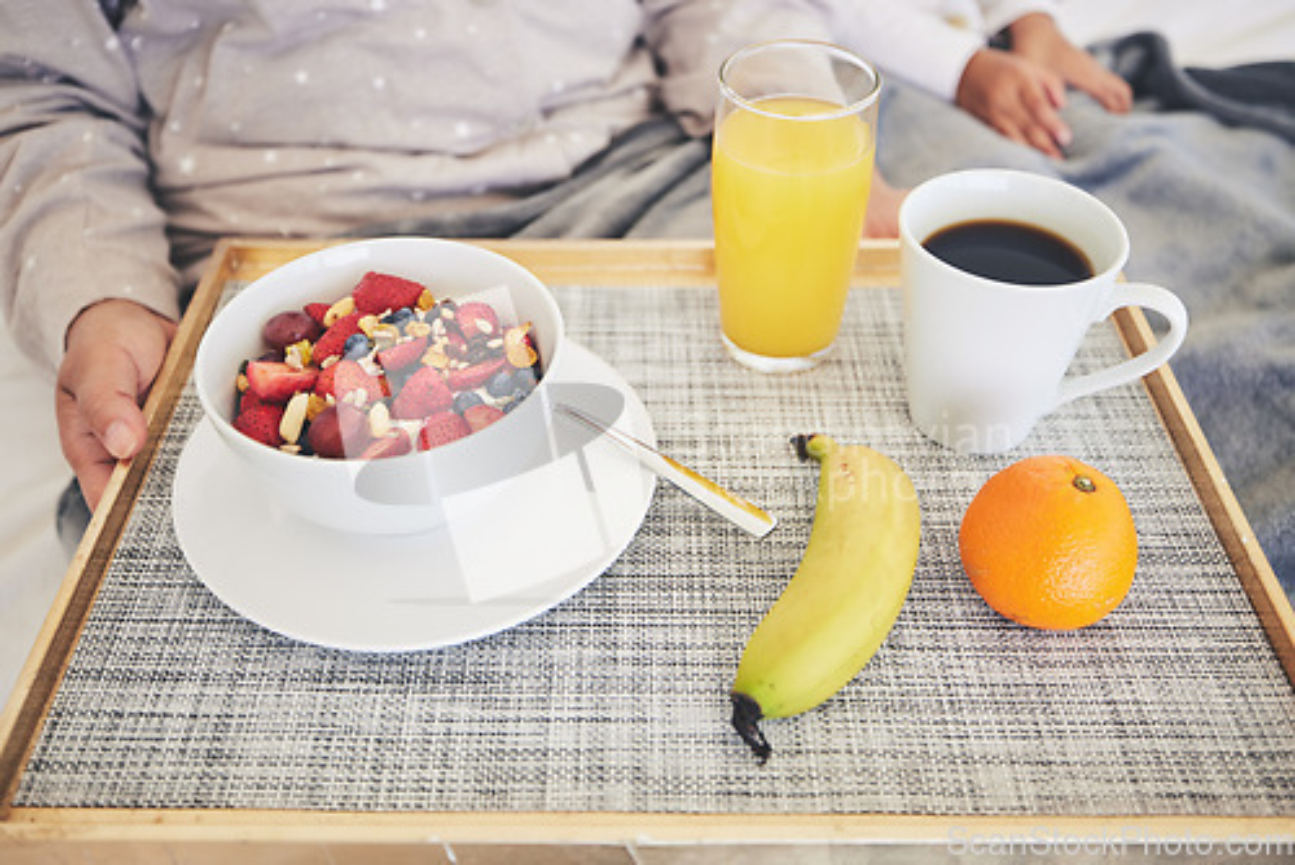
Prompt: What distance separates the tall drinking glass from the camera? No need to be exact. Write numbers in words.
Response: Six hundred thirty-five millimetres.

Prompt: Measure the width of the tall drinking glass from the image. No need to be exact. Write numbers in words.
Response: Seventy-one millimetres.

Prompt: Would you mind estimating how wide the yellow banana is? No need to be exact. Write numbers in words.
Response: Forty-three millimetres.

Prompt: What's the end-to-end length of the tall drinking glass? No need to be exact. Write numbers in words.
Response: One hundred fifty-three millimetres.

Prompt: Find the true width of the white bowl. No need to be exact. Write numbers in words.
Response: One hundred forty millimetres.

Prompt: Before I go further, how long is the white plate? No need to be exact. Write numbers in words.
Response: One hundred eighty-seven millimetres.

